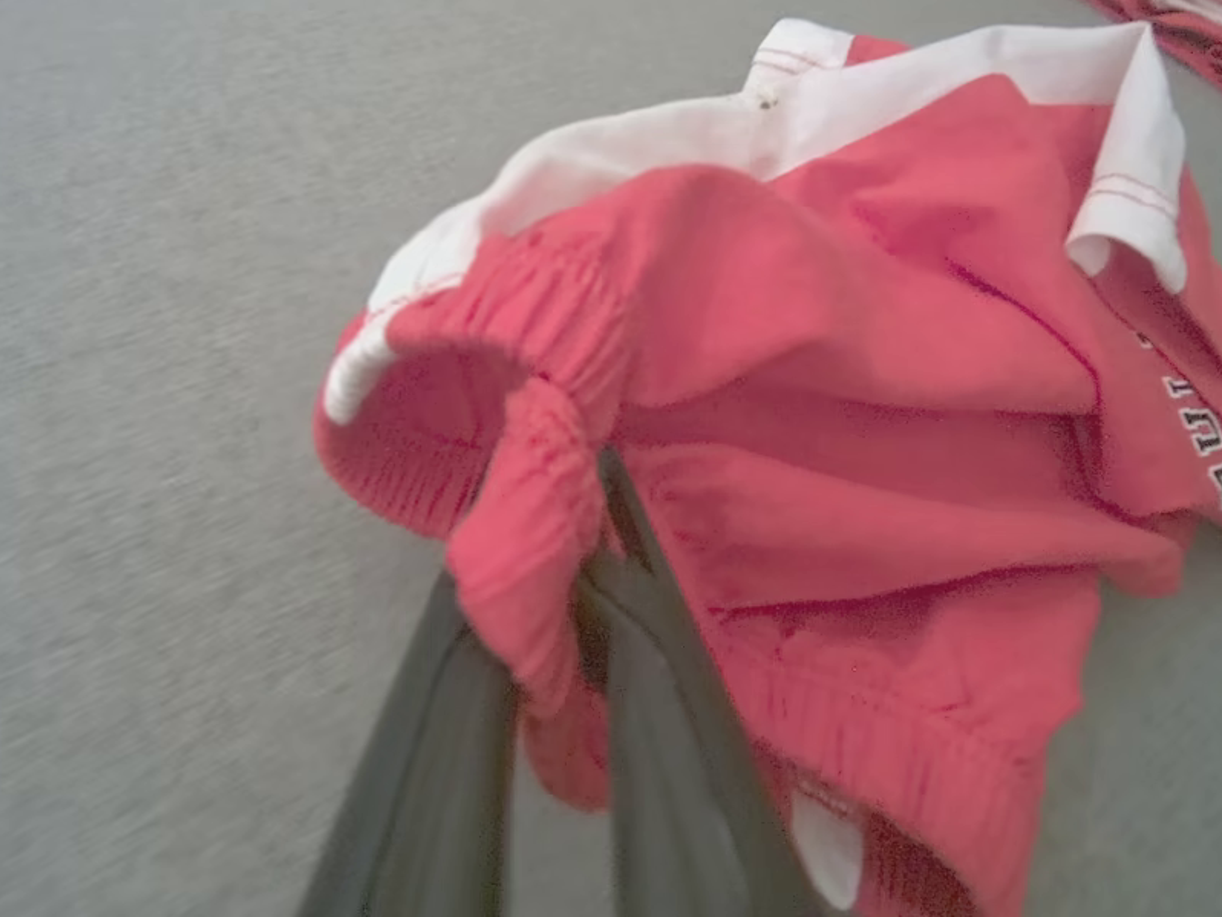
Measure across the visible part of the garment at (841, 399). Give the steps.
True size ≈ 13.7 cm
Opposite edges: (641, 111), (1063, 718)
Size in pixels = √((1063 - 641)² + (718 - 111)²) = 739 px
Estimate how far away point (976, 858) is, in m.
0.109
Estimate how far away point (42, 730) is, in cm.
12.9
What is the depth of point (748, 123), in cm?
17.9
